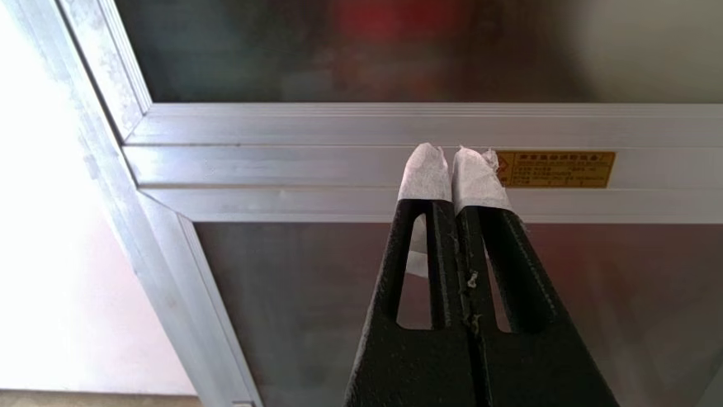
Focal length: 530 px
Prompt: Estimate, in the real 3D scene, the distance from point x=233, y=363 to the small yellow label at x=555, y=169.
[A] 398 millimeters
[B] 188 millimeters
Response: A

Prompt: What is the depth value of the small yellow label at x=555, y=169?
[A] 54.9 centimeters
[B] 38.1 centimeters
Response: B

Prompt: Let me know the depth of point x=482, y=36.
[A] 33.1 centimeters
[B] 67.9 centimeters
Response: A

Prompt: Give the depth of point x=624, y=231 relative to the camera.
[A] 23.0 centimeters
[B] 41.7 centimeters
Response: B

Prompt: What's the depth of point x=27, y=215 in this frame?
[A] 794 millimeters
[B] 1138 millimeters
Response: A

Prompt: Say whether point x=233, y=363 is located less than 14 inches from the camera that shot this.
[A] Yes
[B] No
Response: B

